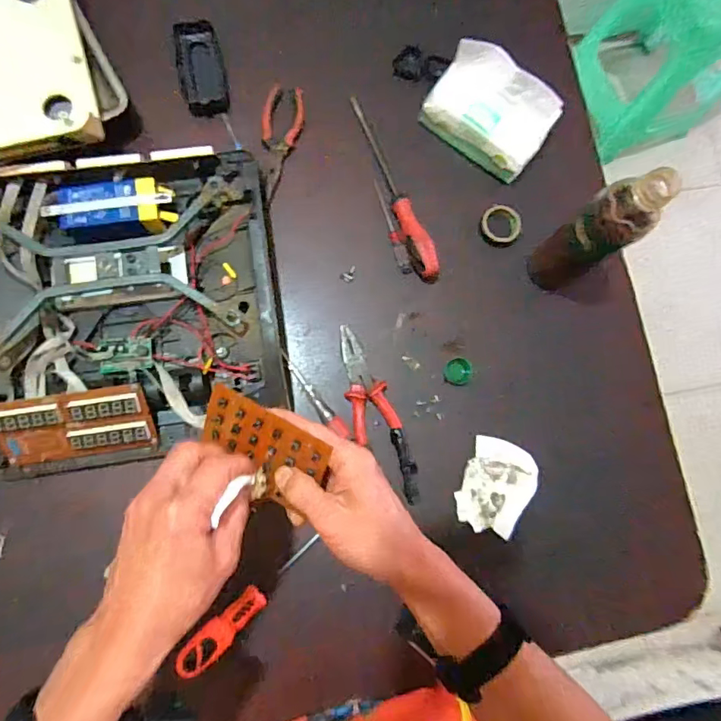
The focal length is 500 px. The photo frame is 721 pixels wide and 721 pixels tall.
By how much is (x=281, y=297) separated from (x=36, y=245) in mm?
264

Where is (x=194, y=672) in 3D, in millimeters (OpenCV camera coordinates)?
(-166, 313, 501)

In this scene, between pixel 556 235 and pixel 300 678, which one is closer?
pixel 300 678

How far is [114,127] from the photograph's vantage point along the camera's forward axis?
58.1 cm

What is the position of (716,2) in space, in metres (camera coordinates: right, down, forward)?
(0.829, -0.832, 1.161)

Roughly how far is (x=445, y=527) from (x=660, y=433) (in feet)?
0.954

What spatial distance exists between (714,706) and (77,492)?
1375mm

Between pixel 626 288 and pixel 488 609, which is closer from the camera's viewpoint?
pixel 488 609

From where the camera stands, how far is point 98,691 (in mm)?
291

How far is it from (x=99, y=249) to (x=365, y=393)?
12.63 inches

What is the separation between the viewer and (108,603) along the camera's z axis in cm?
31.4

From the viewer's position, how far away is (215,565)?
33.1 cm

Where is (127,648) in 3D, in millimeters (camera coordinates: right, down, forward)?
(-139, 172, 298)

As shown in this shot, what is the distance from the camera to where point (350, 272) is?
598 millimetres

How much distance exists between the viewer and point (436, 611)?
13.64 inches

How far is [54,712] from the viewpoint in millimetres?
288

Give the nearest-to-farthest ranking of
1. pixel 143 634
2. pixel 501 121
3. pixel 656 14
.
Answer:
1. pixel 143 634
2. pixel 501 121
3. pixel 656 14

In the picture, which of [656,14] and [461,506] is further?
[656,14]

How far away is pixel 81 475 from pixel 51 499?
3.8 centimetres

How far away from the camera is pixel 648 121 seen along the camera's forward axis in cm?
140.4

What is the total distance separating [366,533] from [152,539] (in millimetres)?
140

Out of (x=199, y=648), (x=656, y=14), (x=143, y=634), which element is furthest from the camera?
(x=656, y=14)

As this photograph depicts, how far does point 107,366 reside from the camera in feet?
1.754
